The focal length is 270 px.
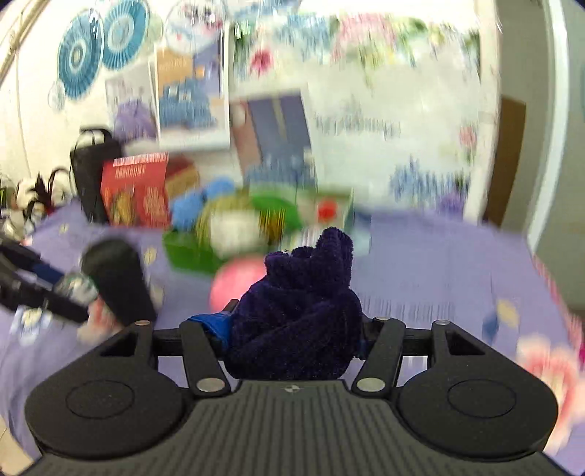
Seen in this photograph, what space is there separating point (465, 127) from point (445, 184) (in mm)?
119

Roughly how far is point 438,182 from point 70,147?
110.4cm

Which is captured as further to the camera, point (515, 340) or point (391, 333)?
point (515, 340)

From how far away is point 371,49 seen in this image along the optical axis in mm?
374

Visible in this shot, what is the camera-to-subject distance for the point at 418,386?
5.3 centimetres

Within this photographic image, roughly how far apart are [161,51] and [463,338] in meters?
0.713

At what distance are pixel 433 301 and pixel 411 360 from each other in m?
0.108

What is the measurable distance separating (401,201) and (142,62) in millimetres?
687

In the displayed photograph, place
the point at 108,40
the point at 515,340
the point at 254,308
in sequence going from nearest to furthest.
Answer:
1. the point at 254,308
2. the point at 515,340
3. the point at 108,40

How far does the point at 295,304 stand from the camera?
0.326ft

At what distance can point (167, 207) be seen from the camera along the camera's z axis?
1.716 ft

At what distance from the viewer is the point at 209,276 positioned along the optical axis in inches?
16.55

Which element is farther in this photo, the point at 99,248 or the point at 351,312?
the point at 99,248

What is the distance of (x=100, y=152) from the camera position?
0.548 metres

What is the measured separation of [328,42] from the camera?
391mm

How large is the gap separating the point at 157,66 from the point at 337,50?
41.7cm

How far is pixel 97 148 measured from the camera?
1.764 feet

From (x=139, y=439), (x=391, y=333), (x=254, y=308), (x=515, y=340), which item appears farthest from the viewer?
(x=515, y=340)

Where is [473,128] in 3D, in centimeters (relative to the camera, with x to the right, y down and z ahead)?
(33.1, -20.2, 38.9)

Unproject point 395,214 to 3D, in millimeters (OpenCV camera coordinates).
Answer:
(201, -47, 504)

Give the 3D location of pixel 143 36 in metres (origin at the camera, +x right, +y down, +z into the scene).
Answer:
(-0.367, -0.500, 0.457)

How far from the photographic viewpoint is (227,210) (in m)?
0.406

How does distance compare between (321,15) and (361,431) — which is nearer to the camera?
(361,431)
